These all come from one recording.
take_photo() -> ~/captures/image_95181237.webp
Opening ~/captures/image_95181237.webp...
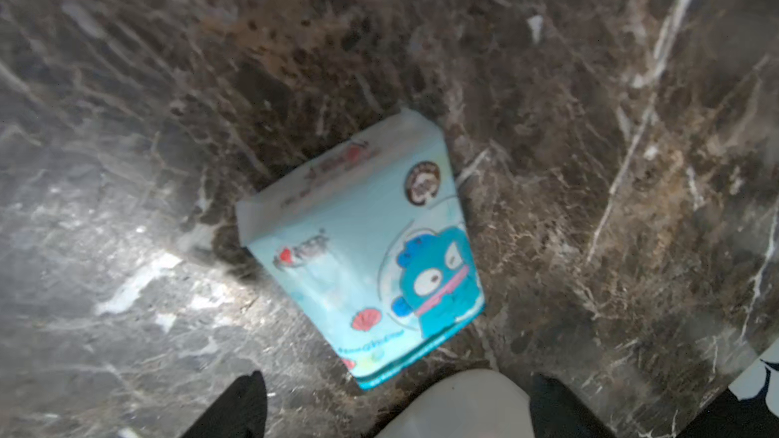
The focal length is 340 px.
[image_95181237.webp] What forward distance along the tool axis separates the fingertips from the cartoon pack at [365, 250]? 0.01 m
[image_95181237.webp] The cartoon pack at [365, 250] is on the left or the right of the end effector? left
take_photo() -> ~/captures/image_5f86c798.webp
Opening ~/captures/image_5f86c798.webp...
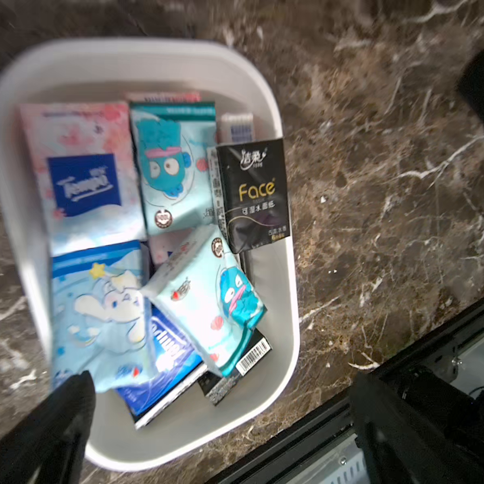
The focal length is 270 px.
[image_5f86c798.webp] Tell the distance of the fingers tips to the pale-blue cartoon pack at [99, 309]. 0.08 m
